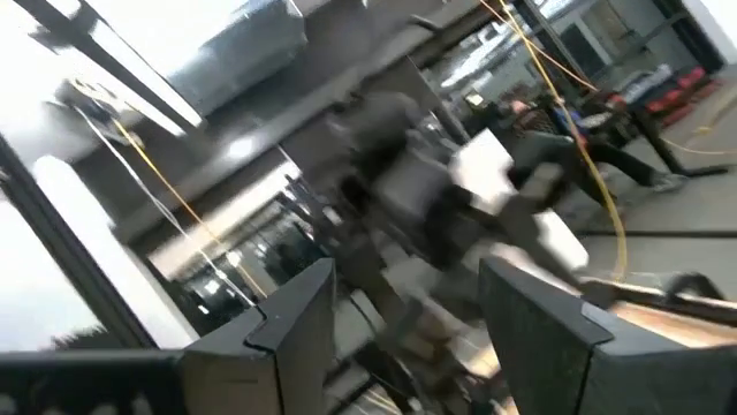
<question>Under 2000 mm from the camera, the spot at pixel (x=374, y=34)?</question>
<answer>no</answer>
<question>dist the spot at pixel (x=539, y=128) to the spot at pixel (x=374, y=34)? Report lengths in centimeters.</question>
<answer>223.8 cm</answer>
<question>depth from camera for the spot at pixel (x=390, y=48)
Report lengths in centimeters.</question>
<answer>388.1 cm</answer>
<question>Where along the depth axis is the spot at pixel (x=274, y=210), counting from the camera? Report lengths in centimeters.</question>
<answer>376.5 cm</answer>
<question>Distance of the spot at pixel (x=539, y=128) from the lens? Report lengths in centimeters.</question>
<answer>240.3 cm</answer>
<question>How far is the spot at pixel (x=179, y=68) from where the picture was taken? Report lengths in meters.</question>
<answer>3.150 m</answer>
